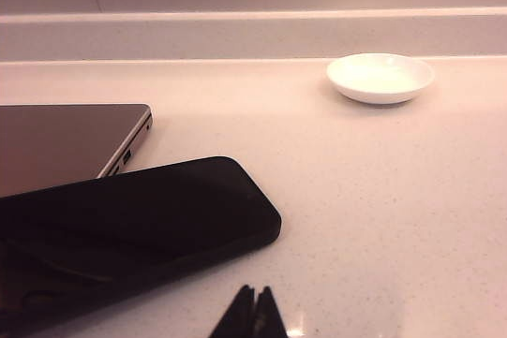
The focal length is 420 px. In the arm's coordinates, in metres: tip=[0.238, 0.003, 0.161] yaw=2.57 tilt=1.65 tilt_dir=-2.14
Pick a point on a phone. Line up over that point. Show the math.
Phone: at (125, 219)
Where the gripper would land: below the image
Error right in the image ≈ -0.087 m
Error up in the image ≈ 0.114 m
Image right, in the arm's axes = (cos(yaw), sin(yaw)) = (cos(2.57), sin(2.57)) = (-0.841, 0.541)
Image up, in the arm's axes = (-sin(yaw), cos(yaw)) = (-0.541, -0.841)
Move = error right × image right + error up × image up = -0.087 × (-0.841, 0.541) + 0.114 × (-0.541, -0.841) = (0.011, -0.143) m
Goal = tip + move = (0.238, 0.003) + (0.011, -0.143) = (0.249, -0.140) m
Length of the move = √(0.011² + (-0.143)²) = 0.143 m
Lined up already (within 0.02 m)? 0.143 ≥ 0.02, so no
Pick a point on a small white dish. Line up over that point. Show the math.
Small white dish: at (381, 78)
Where the gripper would land: below the image
Error right in the image ≈ 0.086 m
Error up in the image ≈ 0.349 m
Image right, in the arm's axes = (cos(yaw), sin(yaw)) = (cos(2.57), sin(2.57)) = (-0.841, 0.541)
Image up, in the arm's axes = (-sin(yaw), cos(yaw)) = (-0.541, -0.841)
Move = error right × image right + error up × image up = 0.086 × (-0.841, 0.541) + 0.349 × (-0.541, -0.841) = (-0.261, -0.247) m
Goal = tip + move = (0.238, 0.003) + (-0.261, -0.247) = (-0.023, -0.244) m
Length of the move = √((-0.261)² + (-0.247)²) = 0.359 m
Lined up already (within 0.02 m)? 0.359 ≥ 0.02, so no
